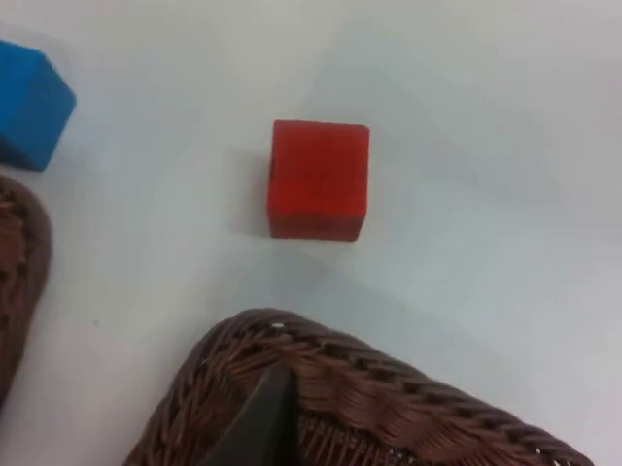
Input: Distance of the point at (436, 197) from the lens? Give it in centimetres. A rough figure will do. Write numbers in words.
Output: Thirty-four centimetres.
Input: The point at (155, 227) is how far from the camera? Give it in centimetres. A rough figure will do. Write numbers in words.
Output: Thirty-three centimetres.
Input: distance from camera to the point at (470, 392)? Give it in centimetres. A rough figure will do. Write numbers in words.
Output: Thirty-one centimetres.
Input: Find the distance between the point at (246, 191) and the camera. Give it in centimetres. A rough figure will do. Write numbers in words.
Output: Thirty-four centimetres.
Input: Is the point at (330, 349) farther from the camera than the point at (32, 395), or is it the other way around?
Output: The point at (32, 395).
